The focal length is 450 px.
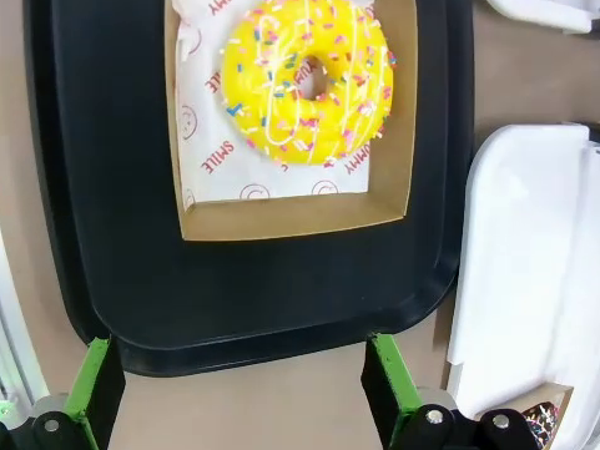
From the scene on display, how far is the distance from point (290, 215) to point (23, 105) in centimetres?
16.2

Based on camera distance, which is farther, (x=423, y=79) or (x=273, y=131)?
(x=423, y=79)

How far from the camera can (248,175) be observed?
0.832 ft

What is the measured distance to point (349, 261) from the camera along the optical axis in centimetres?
29.7

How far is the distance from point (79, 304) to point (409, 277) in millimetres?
222

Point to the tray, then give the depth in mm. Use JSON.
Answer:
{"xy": [111, 146], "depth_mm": 229}

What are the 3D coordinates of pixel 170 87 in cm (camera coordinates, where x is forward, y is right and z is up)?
(20.8, -6.3, 6.7)

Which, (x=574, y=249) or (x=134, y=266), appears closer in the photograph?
(x=134, y=266)

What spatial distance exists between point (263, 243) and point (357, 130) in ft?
0.300

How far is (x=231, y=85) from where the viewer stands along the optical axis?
0.684ft

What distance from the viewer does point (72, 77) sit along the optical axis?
21.1cm

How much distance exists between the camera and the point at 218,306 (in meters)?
0.277

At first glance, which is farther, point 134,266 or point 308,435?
point 308,435

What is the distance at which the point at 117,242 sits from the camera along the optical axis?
0.806 feet

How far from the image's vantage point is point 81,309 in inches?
9.58

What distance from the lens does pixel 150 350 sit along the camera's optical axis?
271mm

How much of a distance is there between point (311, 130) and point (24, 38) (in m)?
0.157

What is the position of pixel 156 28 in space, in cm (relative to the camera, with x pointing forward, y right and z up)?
(21.8, -7.6, 10.6)
